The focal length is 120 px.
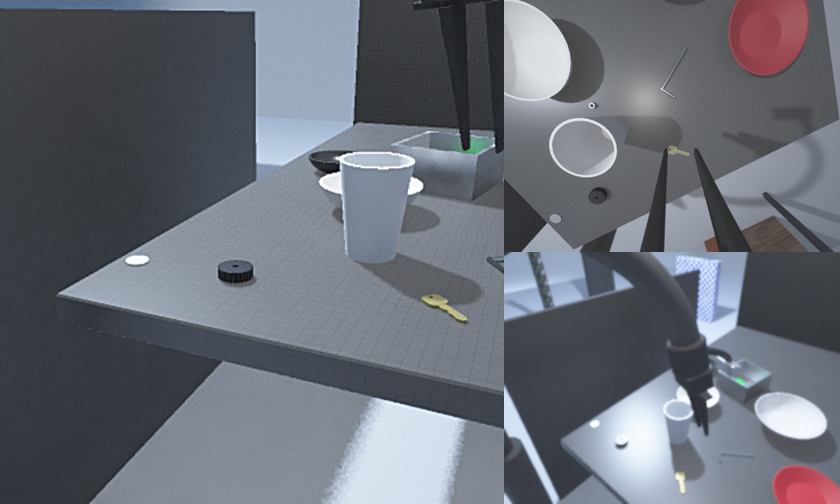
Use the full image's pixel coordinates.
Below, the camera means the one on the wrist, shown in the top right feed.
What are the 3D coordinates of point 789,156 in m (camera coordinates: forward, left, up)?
(1.046, -0.986, -0.253)

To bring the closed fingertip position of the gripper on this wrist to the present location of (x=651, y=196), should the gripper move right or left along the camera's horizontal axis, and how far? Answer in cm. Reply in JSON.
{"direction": "left", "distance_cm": 5.9}

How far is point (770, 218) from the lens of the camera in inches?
45.66

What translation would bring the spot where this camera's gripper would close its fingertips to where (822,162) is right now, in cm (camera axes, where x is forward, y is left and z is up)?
(96.4, -131.4, -29.9)

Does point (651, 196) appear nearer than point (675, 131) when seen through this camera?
No

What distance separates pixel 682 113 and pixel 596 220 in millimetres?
317

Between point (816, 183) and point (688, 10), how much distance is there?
5.734ft

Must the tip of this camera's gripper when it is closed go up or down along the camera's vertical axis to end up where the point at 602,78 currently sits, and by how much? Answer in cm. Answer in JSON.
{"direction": "up", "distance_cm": 11.3}

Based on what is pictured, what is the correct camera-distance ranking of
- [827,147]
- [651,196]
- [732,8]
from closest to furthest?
[732,8] < [651,196] < [827,147]

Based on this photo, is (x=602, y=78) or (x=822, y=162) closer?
(x=602, y=78)

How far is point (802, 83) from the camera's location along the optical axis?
26.5 centimetres

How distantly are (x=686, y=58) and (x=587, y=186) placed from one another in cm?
33.3

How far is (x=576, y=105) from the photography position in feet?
0.761

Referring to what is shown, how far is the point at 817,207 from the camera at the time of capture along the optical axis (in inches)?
47.50

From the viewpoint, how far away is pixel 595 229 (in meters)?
0.294

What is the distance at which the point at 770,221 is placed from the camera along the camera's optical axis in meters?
1.137

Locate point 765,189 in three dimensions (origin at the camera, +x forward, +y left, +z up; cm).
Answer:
(110.1, -83.1, -56.7)

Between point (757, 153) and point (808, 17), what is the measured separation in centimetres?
26.6

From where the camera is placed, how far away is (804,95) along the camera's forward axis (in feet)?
0.889

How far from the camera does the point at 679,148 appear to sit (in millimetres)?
271

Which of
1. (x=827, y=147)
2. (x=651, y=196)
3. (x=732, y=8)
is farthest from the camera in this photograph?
(x=827, y=147)

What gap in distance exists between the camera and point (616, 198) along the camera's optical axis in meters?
0.282

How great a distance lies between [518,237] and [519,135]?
0.457m

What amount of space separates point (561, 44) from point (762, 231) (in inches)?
67.07

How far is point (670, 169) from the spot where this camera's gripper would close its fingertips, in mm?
163

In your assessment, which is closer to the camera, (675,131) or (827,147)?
(675,131)

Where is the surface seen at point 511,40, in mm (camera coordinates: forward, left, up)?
(195, 251, 133)
